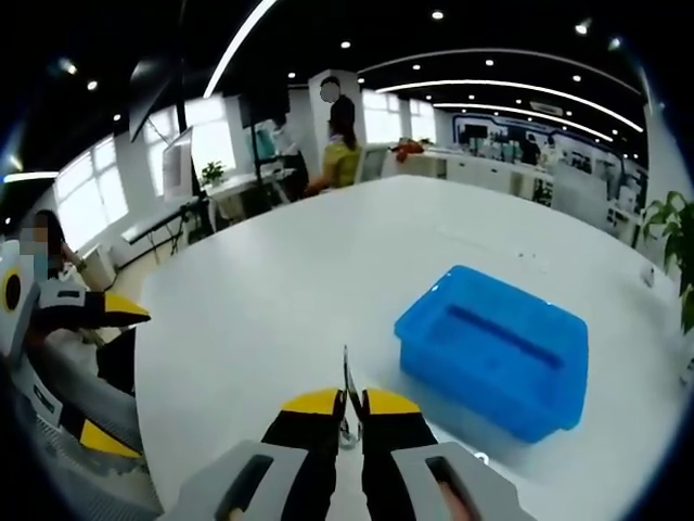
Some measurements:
The z-distance from the camera to point (373,134) is 4.32 meters.
Point (214,347) lies at roughly 0.23 meters from the camera.
The photo places point (385,106) at a depth of 4.15 meters.
Between point (230,325) and point (414,234), the lens is nearest to point (230,325).
